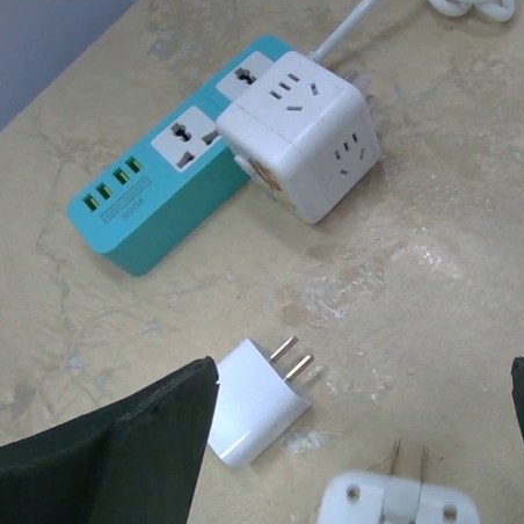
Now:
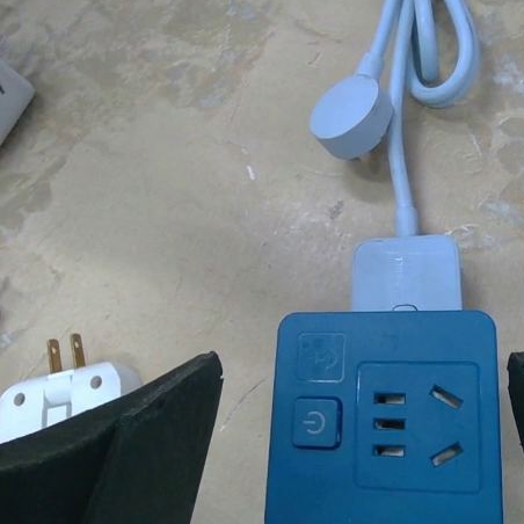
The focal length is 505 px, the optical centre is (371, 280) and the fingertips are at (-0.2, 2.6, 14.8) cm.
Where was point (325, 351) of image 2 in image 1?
out of view
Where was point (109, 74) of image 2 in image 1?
[466, 163]
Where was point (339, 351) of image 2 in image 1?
out of view
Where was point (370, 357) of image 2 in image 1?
out of view
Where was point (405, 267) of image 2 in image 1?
out of view
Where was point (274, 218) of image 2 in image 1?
out of view
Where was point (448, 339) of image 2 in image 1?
out of view
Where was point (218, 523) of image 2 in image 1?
out of view
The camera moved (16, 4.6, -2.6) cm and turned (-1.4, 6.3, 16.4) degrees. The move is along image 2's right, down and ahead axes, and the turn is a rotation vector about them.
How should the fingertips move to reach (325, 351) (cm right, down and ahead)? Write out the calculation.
Match in image 1: out of view, so can't triangulate
Depth ≈ 13.4 cm
Right of the camera = (x − centre x) × depth / focal length = (325 − 371) × 13.4 / 505 = -1.2 cm
Down from the camera = (y − centre y) × depth / focal length = (351 − 280) × 13.4 / 505 = 1.9 cm
Offset = (right, down, depth) − fingertips = (-1.2, 1.9, 13.4) − (-0.2, 2.6, 14.8) = (-1.0, -0.7, -1.4) cm
Between the fingers? maybe
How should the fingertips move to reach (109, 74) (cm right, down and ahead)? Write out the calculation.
Match in image 1: (466, 163)
Lens distortion: small
Corrected for the turn = (466, 163) rotated by (1.4, -6.3, -16.4) degrees = (372, 137)
Shift in x = 372 − 109 = 263 px
Pixels from centre = 372 − 371 = 1 px
Depth = (focal length × move right − pixels from centre × move ahead) / shift = (505 × 16 − 1 × (-2.6)) / 263 = (8080 − (-2.6)) / 263 = 8082.6 / 263 = 30.7 cm
Right of the camera ≈ -16.1 cm
Down from the camera ≈ -12.7 cm
Offset = (right, down, depth) − fingertips = (-16.1, -12.7, 30.7) − (-0.2, 2.6, 14.8) = (-15.9, -15.3, 15.9) cm
Between the fingers? no
